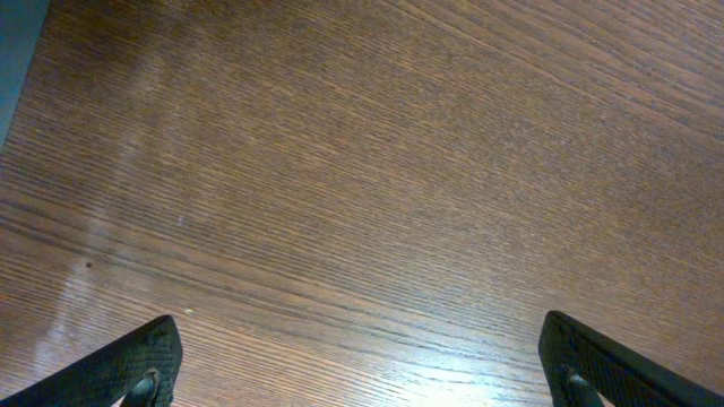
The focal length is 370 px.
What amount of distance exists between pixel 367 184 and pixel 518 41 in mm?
104

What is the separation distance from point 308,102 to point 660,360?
24.4cm

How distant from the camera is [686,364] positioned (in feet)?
0.692

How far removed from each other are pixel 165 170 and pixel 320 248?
8.4 cm

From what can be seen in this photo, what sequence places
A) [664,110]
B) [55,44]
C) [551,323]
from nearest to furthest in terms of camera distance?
[551,323], [55,44], [664,110]

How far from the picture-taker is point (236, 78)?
17.4cm

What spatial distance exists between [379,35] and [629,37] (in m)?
0.129

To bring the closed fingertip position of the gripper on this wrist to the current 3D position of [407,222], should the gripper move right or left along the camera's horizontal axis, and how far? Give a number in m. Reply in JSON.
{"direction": "right", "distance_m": 0.024}

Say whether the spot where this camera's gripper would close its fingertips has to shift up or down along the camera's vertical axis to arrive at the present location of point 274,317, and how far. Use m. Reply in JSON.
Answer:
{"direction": "down", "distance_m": 0.024}

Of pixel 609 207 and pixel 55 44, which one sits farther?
pixel 609 207

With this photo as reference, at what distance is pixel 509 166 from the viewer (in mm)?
189

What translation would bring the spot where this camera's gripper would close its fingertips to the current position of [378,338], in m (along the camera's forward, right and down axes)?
(0.099, 0.009, 0.037)

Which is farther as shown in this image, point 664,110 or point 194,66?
point 664,110

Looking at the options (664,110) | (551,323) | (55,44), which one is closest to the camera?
(551,323)

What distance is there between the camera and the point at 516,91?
7.28 inches

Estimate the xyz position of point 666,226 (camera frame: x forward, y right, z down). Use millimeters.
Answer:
(200, 167, 12)

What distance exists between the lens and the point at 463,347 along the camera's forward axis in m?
0.199

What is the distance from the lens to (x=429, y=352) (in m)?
0.197

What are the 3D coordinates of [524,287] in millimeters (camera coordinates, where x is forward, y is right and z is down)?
(197, 87, 45)

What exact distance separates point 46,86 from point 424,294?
0.207 m

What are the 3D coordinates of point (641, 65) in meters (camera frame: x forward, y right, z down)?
(0.188, 0.145, -0.072)

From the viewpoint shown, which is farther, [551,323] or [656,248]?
[656,248]

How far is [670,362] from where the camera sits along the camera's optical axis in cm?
21.0

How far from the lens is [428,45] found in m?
0.179

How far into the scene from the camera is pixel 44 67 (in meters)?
0.167

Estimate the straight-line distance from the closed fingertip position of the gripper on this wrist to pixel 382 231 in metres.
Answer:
0.095

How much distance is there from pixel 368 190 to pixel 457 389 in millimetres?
121
